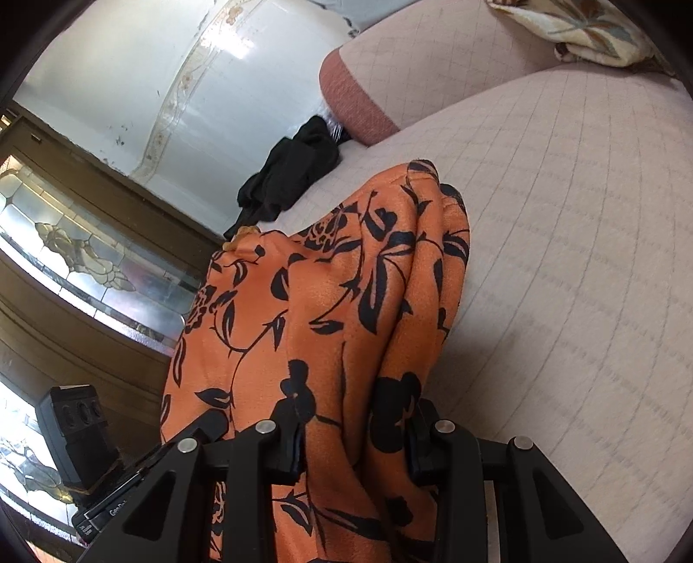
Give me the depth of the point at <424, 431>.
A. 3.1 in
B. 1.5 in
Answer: A
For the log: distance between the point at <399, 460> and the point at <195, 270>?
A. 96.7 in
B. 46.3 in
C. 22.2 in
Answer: B
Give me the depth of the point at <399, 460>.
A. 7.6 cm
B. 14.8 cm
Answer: A
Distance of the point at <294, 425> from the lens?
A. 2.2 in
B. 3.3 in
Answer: B
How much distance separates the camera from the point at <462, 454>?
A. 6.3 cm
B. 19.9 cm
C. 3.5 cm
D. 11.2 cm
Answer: A
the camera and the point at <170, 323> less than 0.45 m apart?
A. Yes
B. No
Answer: B
